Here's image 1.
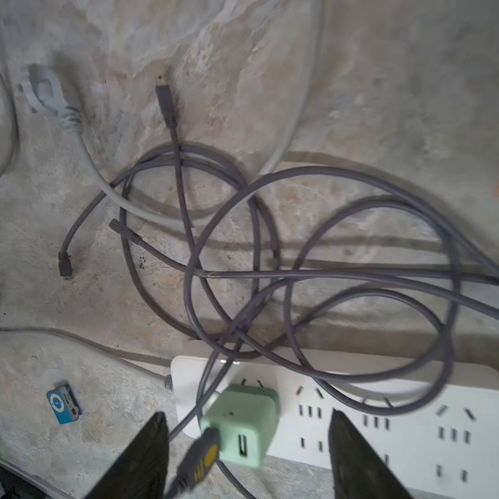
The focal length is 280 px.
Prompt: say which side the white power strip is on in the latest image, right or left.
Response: Right.

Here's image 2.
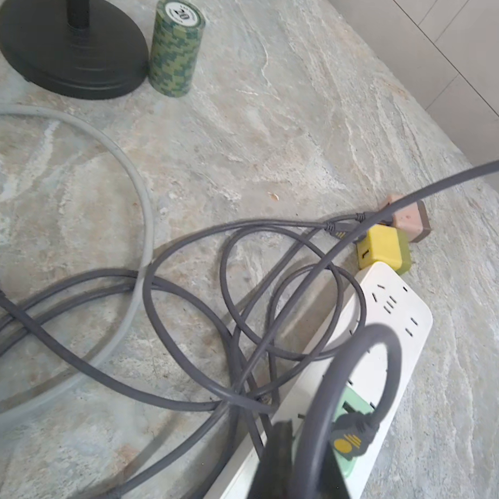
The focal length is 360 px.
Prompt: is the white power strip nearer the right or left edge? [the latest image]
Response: Right.

